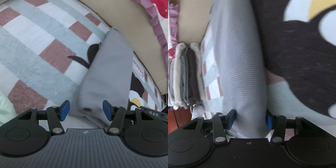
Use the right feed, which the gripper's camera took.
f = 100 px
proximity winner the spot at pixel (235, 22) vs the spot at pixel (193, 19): the spot at pixel (235, 22)
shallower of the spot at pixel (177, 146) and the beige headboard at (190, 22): the spot at pixel (177, 146)
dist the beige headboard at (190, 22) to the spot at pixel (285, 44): 19.1 inches
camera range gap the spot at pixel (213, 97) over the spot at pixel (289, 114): 9.5 inches
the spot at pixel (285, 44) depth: 5.0 inches
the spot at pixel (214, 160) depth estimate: 1.4 inches
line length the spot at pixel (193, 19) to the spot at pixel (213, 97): 15.8 inches
